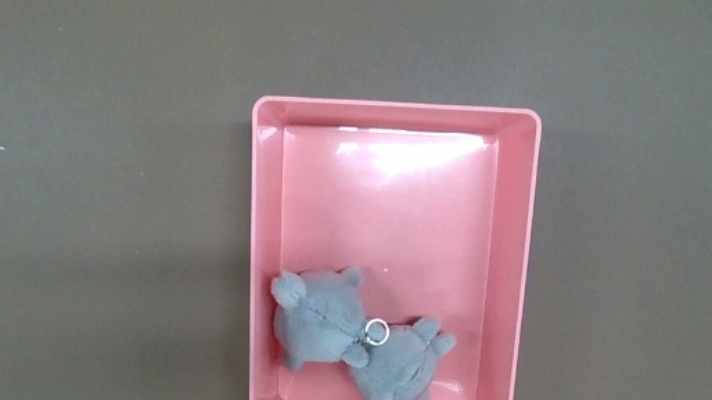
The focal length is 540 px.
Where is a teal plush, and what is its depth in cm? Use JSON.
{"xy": [319, 314], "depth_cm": 50.3}
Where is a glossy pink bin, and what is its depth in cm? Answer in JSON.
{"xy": [409, 193], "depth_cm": 55.1}
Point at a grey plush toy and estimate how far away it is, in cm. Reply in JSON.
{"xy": [394, 381], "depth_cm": 51.4}
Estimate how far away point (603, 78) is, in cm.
53.0
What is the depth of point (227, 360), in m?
0.58
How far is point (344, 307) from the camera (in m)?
0.51
